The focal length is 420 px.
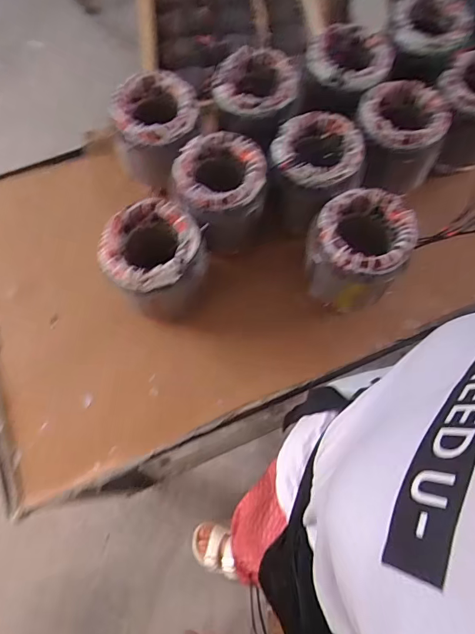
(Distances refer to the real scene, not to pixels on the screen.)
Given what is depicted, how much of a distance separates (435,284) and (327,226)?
289mm

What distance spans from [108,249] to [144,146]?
21.4cm

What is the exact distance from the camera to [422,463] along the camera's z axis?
247 millimetres

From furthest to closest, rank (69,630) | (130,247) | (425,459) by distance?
(69,630)
(130,247)
(425,459)

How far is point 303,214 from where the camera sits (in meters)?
0.69

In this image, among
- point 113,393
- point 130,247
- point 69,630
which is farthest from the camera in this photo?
point 69,630

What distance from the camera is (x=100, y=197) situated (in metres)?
0.89

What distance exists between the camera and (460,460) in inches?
8.96

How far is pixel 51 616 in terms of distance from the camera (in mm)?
1277

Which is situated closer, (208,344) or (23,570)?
(208,344)

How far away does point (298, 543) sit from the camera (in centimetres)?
47.8

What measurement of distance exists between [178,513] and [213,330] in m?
0.96

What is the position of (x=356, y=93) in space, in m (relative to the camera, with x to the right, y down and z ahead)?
(0.213, -0.400, 0.753)

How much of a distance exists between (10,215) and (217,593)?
49.65 inches

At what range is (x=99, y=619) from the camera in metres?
1.29

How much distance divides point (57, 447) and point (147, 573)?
35.01 inches

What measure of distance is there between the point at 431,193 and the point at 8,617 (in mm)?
1642

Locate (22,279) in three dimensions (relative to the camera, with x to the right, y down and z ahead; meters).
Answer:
(-0.460, -0.080, 0.899)

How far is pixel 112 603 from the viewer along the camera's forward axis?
1.32m

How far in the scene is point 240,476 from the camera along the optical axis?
4.634 ft

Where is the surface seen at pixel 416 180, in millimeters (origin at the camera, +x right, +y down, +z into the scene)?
(312, -237, 732)

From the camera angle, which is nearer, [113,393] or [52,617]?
[113,393]

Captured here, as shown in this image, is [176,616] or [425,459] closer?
[425,459]
